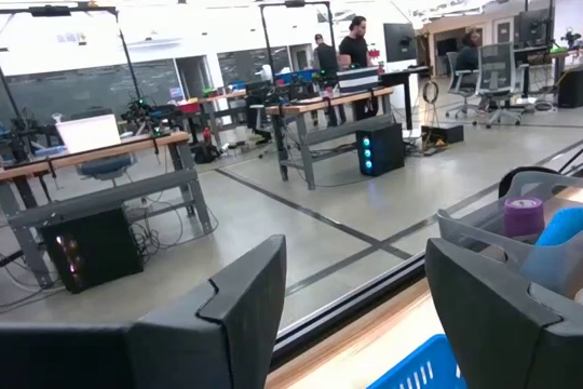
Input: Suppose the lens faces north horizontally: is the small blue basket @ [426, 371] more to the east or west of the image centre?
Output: east
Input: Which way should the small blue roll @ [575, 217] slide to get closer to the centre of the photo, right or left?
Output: left
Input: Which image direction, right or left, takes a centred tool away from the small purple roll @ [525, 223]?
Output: left
